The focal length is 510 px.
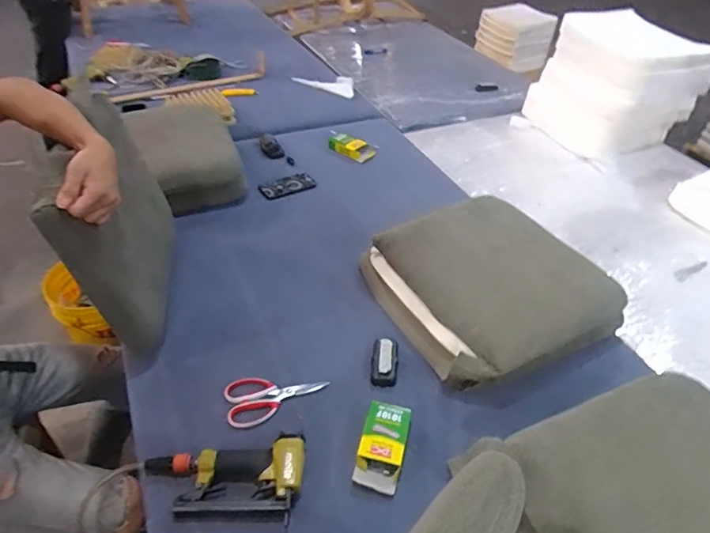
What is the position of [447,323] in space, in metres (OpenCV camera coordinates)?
(0.188, 0.116, 1.036)

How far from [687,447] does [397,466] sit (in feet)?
1.490

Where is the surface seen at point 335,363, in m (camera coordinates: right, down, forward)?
(-0.039, 0.197, 1.030)

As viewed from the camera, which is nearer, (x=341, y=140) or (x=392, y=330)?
(x=392, y=330)

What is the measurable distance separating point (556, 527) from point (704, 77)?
2.175 meters

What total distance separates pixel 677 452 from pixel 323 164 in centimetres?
127.3

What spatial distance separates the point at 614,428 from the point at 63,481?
0.980 m

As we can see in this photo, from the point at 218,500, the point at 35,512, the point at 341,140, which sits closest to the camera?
the point at 218,500

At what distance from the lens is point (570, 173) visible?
2054 millimetres

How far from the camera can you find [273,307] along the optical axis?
1.132 meters

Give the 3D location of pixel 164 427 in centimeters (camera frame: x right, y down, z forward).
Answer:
(-34.3, 29.0, 91.3)

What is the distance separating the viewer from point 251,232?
4.416 ft

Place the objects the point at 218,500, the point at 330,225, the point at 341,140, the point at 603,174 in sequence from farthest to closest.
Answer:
the point at 603,174 → the point at 341,140 → the point at 330,225 → the point at 218,500

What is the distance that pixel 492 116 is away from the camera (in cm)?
249.9

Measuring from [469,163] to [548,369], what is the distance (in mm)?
1245

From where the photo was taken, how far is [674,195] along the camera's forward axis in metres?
1.916

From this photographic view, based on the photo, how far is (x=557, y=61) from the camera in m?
2.348

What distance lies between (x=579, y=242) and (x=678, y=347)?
0.460 m

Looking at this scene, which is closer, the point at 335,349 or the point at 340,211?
the point at 335,349

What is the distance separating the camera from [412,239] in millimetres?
1156

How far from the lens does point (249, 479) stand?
0.825 m

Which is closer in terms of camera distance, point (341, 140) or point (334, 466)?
point (334, 466)

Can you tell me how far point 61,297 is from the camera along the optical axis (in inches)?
77.32
